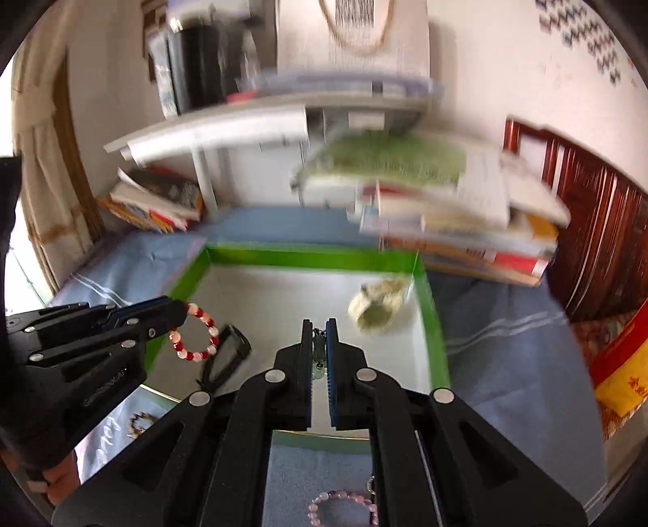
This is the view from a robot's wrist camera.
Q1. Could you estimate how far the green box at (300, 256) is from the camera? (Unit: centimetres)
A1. 29.4

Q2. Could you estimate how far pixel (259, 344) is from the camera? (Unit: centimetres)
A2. 26.9

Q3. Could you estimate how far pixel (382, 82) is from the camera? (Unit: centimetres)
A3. 19.7

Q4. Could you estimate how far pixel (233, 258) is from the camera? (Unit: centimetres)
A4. 31.1

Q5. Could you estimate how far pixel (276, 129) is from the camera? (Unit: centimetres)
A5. 21.0

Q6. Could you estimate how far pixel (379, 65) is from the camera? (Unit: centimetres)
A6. 27.7

